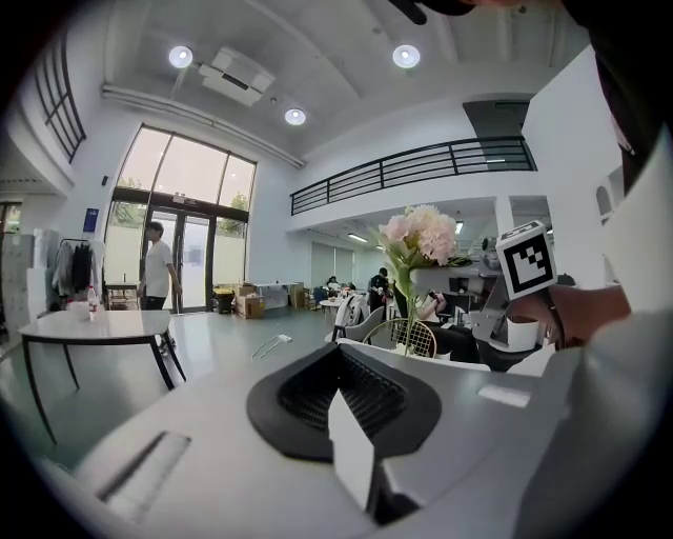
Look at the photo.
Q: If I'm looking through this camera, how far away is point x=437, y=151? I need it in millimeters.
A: 2452
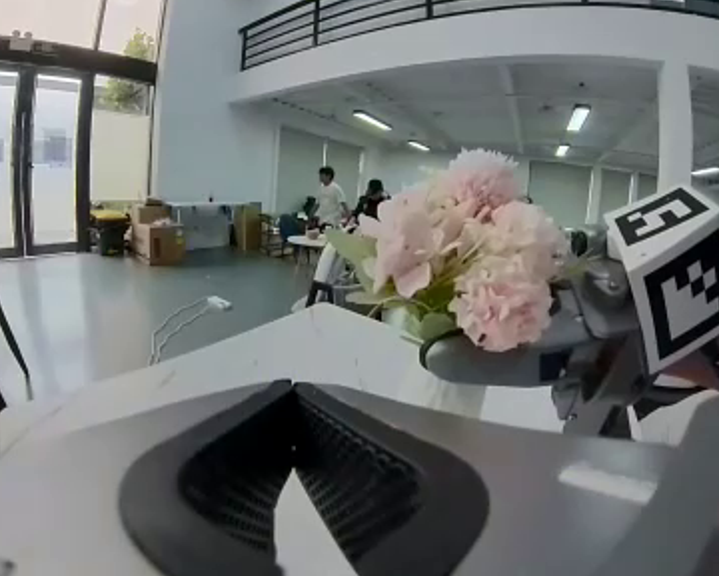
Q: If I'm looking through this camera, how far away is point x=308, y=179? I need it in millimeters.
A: 5942
